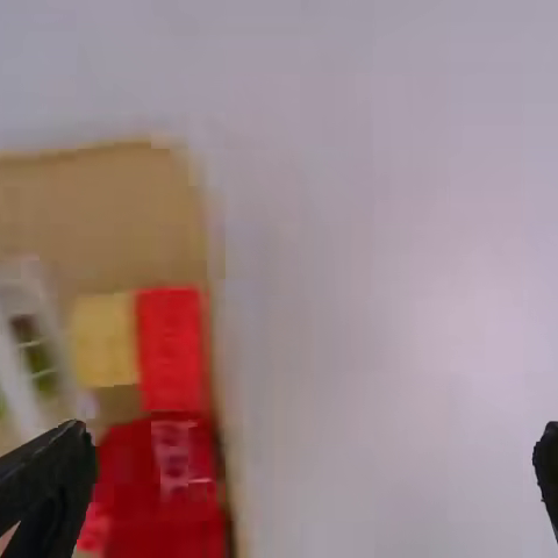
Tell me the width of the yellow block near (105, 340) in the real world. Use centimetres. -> 3.3 cm
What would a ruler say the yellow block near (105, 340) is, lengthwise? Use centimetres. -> 4.8 cm
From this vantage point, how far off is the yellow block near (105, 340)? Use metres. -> 0.229 m
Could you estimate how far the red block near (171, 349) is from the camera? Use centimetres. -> 23.3 cm
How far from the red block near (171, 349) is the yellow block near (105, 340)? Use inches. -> 1.3 in
